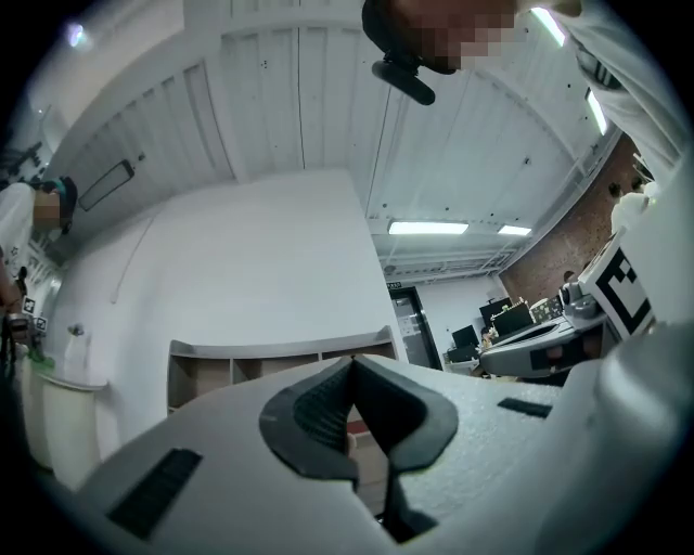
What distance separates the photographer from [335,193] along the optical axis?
4.027 ft

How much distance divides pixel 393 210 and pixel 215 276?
6.948 feet

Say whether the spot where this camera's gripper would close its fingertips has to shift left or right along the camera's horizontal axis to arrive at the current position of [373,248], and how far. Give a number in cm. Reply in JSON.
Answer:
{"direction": "right", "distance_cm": 14.0}

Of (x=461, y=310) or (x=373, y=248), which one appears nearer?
(x=373, y=248)

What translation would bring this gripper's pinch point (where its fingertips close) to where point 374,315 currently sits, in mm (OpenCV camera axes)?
(113, 132, 625)

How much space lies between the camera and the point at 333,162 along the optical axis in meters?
1.449

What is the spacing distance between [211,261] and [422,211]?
2505 mm

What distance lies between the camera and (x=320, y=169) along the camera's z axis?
145.2 centimetres

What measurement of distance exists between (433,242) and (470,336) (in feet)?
6.121

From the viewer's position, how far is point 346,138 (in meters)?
1.256

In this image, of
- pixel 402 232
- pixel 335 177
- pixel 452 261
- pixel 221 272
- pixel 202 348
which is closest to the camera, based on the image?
pixel 202 348

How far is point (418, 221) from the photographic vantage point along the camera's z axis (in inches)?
68.19

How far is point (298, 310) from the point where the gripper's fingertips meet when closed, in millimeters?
659

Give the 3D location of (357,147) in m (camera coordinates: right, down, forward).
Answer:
(0.086, -1.243, 1.351)

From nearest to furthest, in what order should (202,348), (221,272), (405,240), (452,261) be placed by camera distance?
(202,348)
(221,272)
(405,240)
(452,261)

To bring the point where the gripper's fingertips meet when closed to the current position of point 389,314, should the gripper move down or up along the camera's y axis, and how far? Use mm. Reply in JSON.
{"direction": "down", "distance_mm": 130}

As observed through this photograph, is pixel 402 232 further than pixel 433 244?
No

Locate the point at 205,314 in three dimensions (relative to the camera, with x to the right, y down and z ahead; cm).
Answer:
(-70.4, 19.3, 64.6)

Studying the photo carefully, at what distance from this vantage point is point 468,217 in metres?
2.379

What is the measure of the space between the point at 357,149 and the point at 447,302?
399.1 centimetres

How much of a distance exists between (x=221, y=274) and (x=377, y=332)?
864 millimetres

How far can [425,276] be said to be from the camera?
375.9 centimetres

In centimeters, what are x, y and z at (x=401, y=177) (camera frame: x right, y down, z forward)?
(61.8, -114.7, 168.4)

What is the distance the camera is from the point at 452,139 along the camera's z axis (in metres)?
1.277

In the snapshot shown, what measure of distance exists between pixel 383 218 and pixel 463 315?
3.403 metres

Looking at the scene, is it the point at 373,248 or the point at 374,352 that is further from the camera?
the point at 373,248

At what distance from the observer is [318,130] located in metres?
1.159
